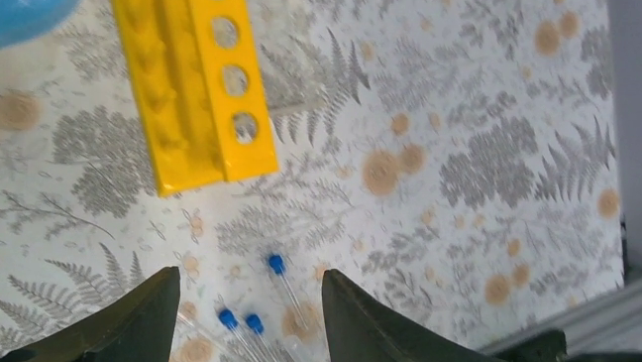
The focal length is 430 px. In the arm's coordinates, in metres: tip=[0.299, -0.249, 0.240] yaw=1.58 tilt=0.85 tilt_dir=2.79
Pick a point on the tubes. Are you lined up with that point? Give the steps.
Tubes: pixel (256, 324)
Spot straight below the gripper: (154, 219)
Offset right in the picture ≈ 0.088 m
Offset up in the picture ≈ -0.101 m
Picture right, in the arm's axes = (cos(yaw), sin(yaw)) = (cos(1.58), sin(1.58)) = (-0.009, 1.000)
Picture up, in the arm's axes = (-sin(yaw), cos(yaw)) = (-1.000, -0.009)
Move = offset right × picture right + offset up × picture up = 0.088 × (-0.009, 1.000) + (-0.101) × (-1.000, -0.009) = (0.100, 0.089) m
New position = tip + move = (0.299, -0.249) + (0.100, 0.089) = (0.399, -0.160) m
Distance to move = √(0.100² + 0.089²) = 0.134 m
Lined up (within 0.02 m)? 0.134 ≥ 0.02, so no
